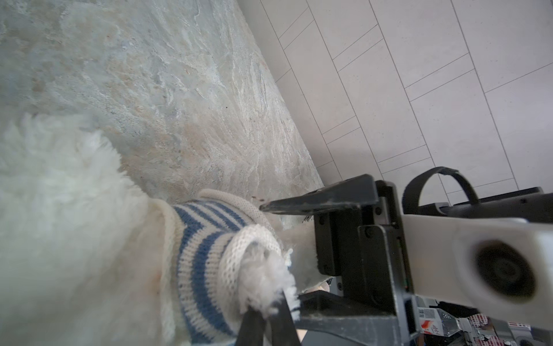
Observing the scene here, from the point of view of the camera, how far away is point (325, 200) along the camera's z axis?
123 millimetres

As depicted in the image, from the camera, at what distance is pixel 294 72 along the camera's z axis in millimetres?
667

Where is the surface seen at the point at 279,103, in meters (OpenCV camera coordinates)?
(0.039, -0.241, 0.619)

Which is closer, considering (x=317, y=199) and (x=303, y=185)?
(x=317, y=199)

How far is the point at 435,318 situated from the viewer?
624 mm

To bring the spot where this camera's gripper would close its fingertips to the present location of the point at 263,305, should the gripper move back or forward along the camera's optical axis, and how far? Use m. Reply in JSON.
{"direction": "back", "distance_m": 0.020}

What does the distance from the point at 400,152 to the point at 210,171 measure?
57.3 centimetres

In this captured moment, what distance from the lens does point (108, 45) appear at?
11.39 inches

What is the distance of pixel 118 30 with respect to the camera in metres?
0.31

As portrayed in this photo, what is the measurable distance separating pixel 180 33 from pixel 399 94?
57.8 cm

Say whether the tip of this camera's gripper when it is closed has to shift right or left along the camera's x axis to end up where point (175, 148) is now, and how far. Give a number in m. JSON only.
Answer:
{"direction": "left", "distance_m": 0.150}

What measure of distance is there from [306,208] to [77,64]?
1.132ft

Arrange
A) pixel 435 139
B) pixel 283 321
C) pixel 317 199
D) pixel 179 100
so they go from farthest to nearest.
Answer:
pixel 435 139, pixel 179 100, pixel 317 199, pixel 283 321

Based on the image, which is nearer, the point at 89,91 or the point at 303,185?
the point at 89,91

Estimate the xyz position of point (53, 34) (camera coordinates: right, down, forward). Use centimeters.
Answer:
(-27.0, -17.9, 24.4)

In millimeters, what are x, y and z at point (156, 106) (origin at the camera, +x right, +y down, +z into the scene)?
(-181, -119, 316)

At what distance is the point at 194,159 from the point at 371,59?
558 mm

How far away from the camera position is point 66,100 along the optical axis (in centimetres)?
23.5

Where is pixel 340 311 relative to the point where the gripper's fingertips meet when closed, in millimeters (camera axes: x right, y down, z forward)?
(45, 20, 21)

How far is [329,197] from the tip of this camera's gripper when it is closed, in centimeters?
6.6

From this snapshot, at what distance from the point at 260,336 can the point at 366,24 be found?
0.71 metres

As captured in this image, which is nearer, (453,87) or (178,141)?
(178,141)

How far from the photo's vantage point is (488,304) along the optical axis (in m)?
0.09

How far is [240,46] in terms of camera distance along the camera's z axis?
551mm

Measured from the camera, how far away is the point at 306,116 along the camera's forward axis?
0.70 metres

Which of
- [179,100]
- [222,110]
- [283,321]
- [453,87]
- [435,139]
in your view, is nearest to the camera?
[283,321]

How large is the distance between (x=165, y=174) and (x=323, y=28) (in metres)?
0.61
